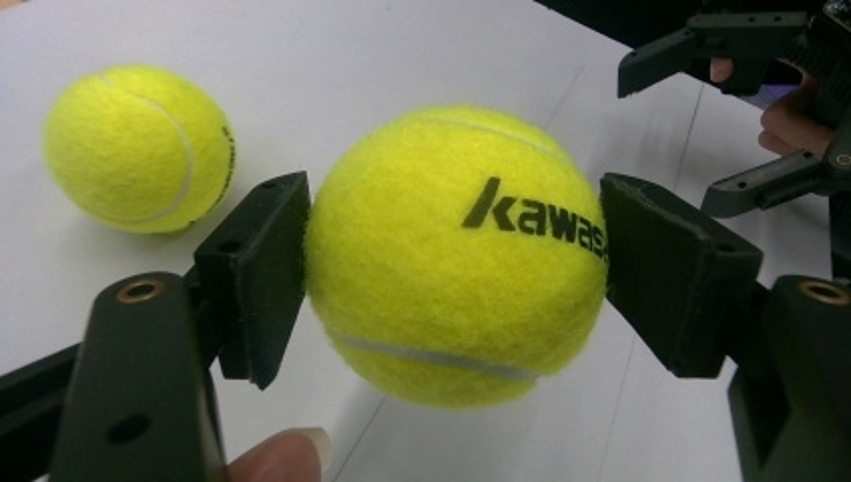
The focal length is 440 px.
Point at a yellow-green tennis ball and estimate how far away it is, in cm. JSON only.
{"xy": [456, 252], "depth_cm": 6.4}
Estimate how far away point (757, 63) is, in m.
0.228
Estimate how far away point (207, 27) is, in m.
0.277
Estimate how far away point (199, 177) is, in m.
0.169
